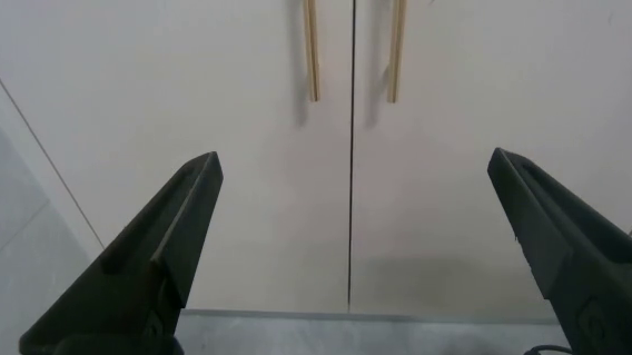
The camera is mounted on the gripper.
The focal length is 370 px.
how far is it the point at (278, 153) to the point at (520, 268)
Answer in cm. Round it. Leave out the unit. 43
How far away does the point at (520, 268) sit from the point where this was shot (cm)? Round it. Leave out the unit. 57
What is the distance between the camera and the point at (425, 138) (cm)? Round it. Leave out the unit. 42
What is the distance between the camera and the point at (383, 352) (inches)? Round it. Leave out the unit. 29
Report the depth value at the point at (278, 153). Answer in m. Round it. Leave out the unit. 0.45
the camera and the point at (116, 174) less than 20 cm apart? no
